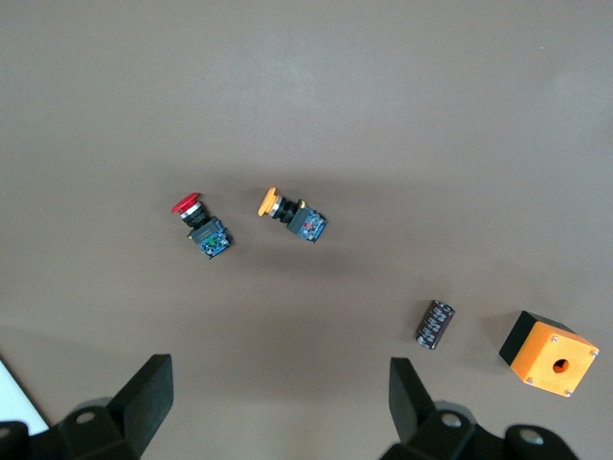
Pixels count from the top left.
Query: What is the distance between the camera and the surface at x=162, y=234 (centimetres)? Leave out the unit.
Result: 47.2
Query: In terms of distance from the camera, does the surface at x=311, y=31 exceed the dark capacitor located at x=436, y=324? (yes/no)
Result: no
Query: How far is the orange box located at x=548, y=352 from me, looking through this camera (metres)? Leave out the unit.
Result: 0.466
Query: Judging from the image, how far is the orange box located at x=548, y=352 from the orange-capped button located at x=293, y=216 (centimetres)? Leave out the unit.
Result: 36.6
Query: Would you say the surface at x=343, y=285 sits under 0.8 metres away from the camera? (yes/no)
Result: yes
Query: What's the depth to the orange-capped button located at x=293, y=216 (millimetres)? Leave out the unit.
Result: 449
